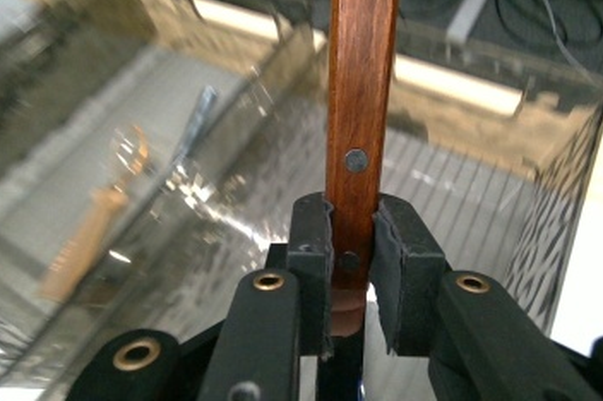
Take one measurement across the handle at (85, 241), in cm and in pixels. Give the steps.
Real size ~ 8.0 cm
Endpoints: (50, 299), (116, 191)
Size in pixels = sqrt((116 - 50)**2 + (299 - 191)**2) = 127 px
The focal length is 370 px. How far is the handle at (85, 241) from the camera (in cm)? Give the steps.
Distance = focal length * real size / size in pixels = 370 * 8.0 / 127 = 23.3 cm
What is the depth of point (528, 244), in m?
0.202
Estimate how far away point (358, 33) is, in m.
0.078
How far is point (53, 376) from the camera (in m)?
0.161
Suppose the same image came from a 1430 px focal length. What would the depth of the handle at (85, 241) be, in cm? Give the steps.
Distance = focal length * real size / size in pixels = 1430 * 8.0 / 127 = 90.1 cm
